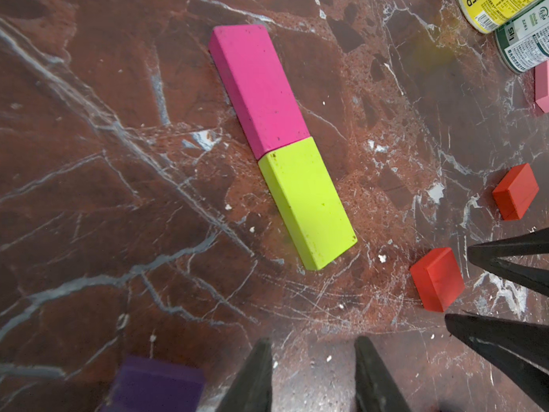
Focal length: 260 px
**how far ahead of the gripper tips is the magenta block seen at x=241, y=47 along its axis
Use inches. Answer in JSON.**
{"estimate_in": 3.4}

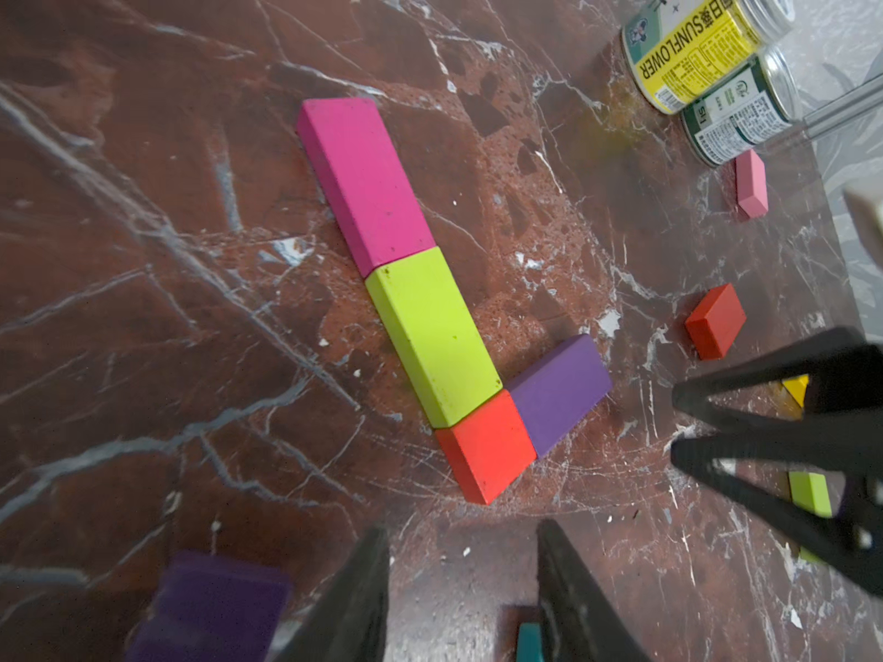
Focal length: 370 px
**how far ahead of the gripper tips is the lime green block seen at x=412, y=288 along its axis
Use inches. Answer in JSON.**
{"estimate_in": 2.6}

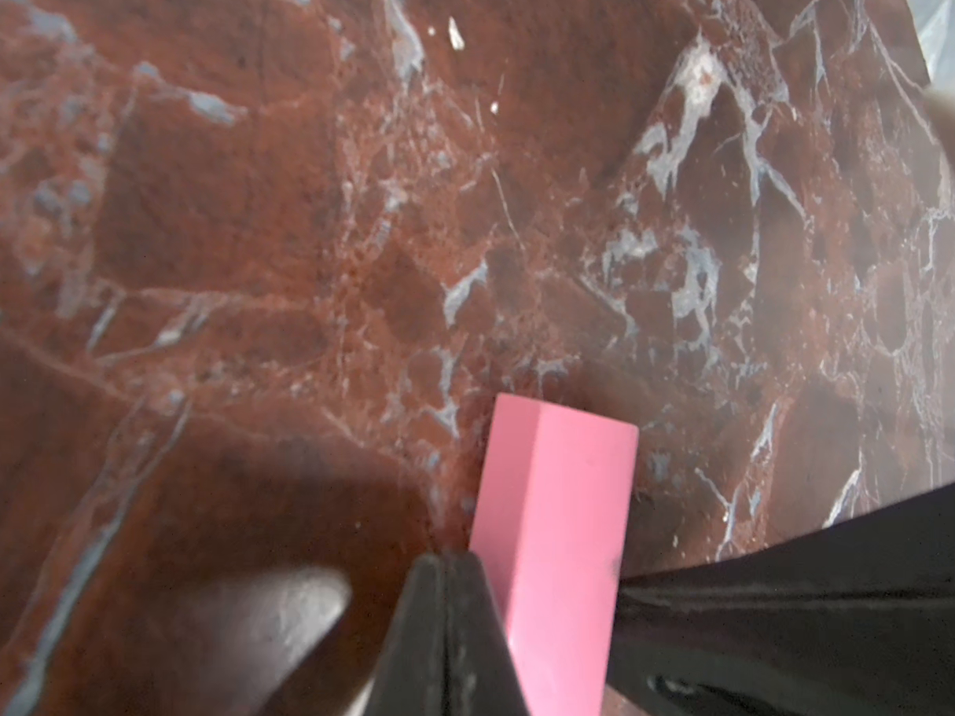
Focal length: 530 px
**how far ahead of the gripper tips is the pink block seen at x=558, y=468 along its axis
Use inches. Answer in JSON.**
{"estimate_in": 0.4}

